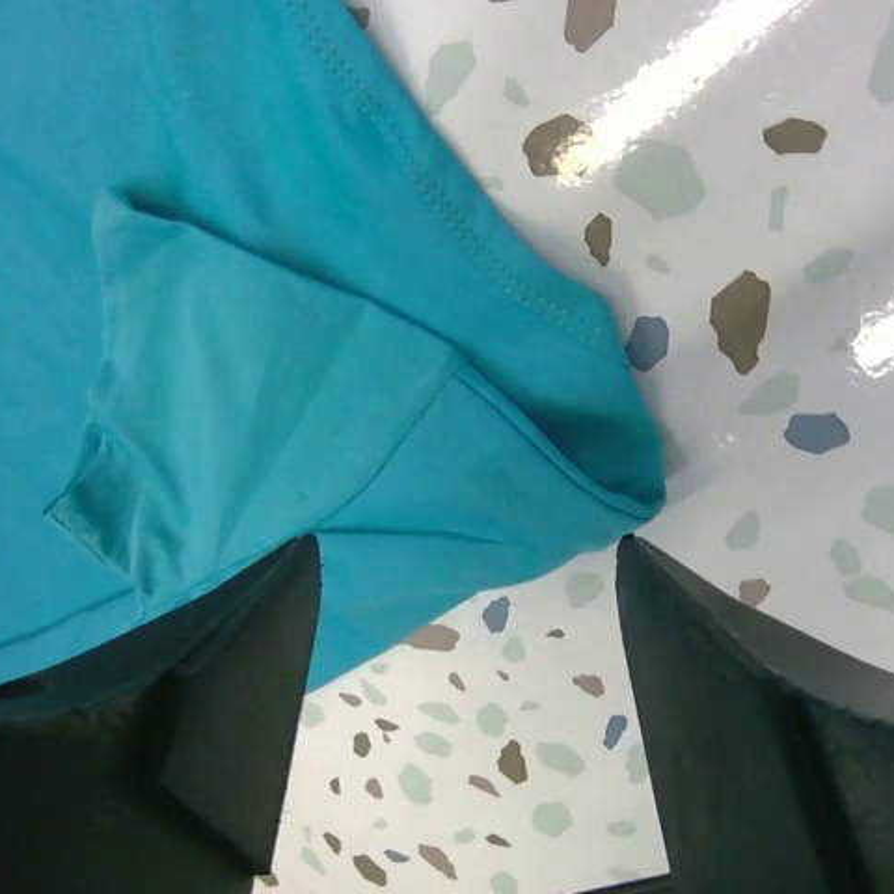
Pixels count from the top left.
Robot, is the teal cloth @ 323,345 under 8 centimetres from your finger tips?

Nope

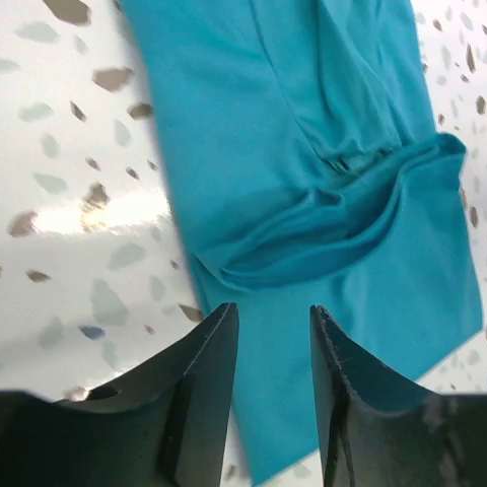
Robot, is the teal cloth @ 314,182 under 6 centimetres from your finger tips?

Nope

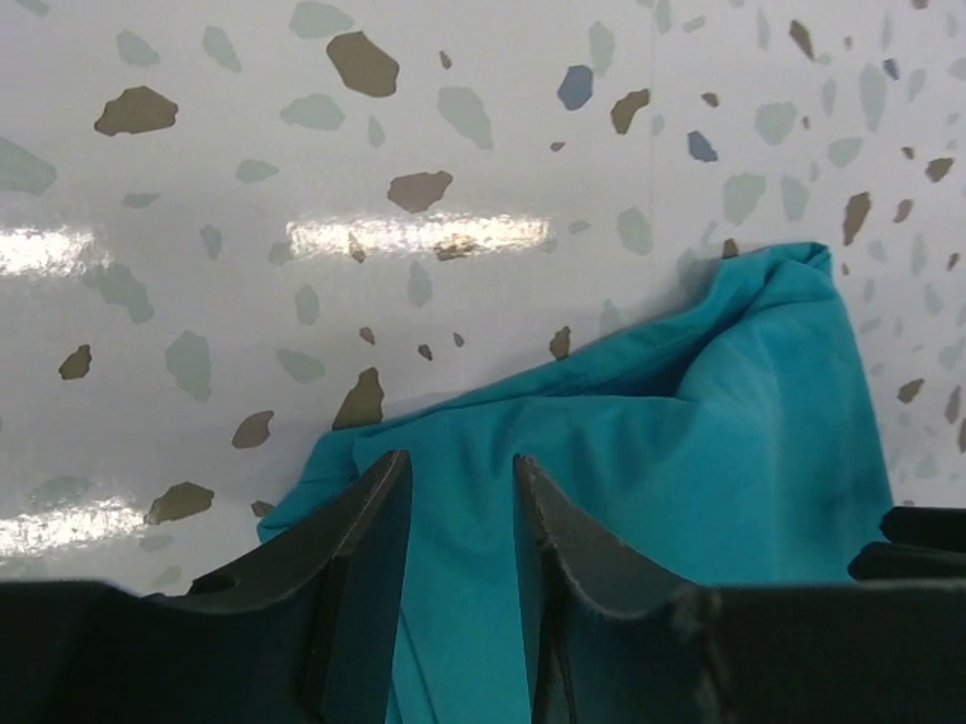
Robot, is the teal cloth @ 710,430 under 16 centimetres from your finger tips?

Yep

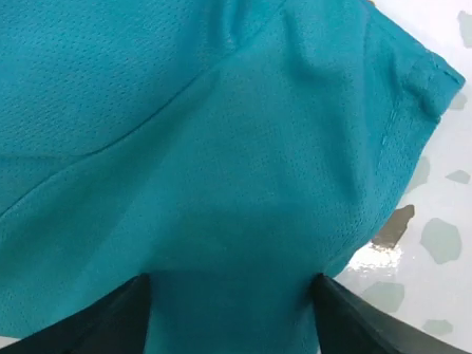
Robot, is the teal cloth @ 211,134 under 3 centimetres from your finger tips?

Nope

